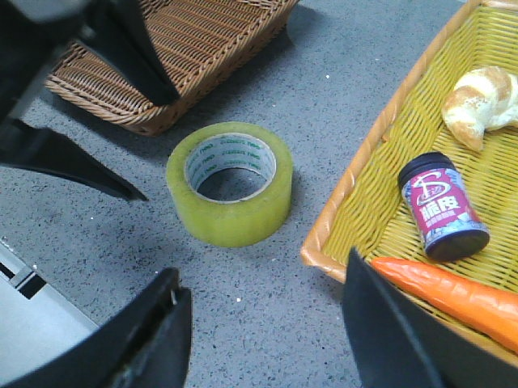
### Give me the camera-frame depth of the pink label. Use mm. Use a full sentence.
From where the picture was taken, the pink label is about 308 mm away.

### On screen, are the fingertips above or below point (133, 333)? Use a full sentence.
In the photo, the fingertips are above point (133, 333).

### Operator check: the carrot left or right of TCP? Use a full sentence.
Horizontally, the carrot is offset from the gripper to the right.

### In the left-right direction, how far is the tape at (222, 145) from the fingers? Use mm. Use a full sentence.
Relative to the jaws, the side-to-side position of the tape is 38 mm left.

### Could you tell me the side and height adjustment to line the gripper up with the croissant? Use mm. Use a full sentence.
The in-plane displacement between the gripper axis and the croissant amounts to 206 mm right and 9 mm up.

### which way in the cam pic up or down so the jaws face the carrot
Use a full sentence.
To face the carrot head-on, the arm should shift in its camera frame down.

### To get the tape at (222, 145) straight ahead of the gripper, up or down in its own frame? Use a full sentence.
For pointing at the tape at (222, 145), the required vertical shift in the gripper's frame is down.

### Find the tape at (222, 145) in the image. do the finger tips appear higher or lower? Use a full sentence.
The finger tips are lower in the image.

